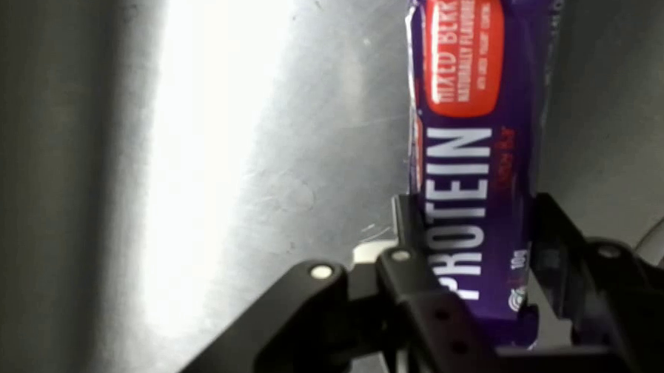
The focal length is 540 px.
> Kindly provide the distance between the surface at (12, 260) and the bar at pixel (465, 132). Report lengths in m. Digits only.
0.170
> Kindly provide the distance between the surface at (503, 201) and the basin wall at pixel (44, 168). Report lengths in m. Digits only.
0.154
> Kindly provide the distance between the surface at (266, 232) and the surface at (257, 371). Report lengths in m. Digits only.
0.123
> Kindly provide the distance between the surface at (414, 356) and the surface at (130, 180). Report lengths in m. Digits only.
0.149
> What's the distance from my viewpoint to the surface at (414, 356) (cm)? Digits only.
9.3
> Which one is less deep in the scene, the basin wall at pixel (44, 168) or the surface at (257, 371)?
surface at (257, 371)
